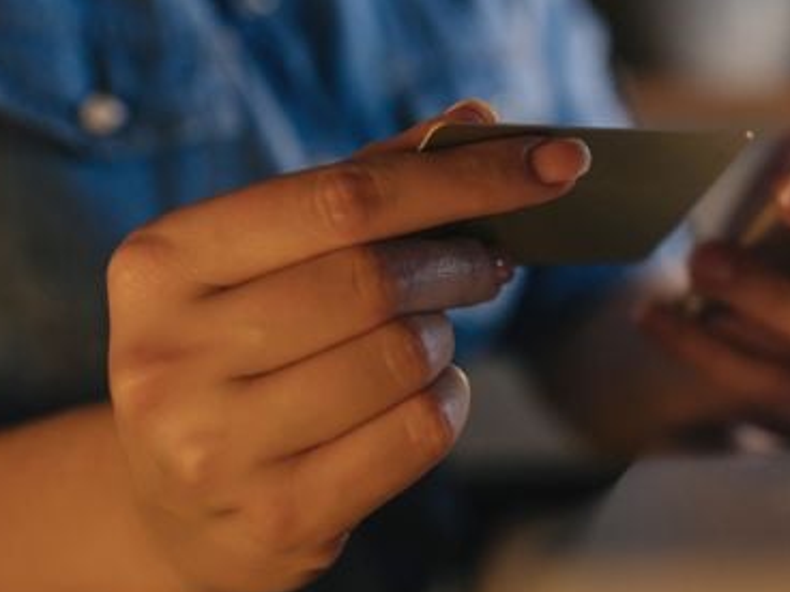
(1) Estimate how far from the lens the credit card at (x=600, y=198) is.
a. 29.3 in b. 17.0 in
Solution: b
